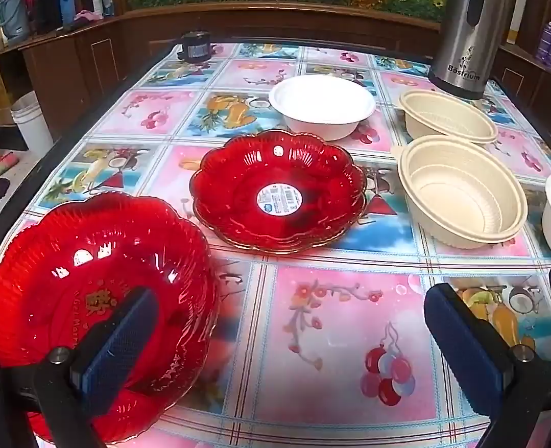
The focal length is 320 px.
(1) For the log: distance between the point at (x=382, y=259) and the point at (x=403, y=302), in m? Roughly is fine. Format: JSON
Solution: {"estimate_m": 0.04}
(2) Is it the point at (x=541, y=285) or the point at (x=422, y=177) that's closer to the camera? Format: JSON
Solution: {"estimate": "point at (x=541, y=285)"}
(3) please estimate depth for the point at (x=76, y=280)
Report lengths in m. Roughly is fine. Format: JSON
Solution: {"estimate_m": 0.23}
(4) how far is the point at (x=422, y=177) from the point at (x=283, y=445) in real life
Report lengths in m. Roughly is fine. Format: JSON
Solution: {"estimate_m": 0.30}
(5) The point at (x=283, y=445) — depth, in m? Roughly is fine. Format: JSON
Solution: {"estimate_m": 0.16}
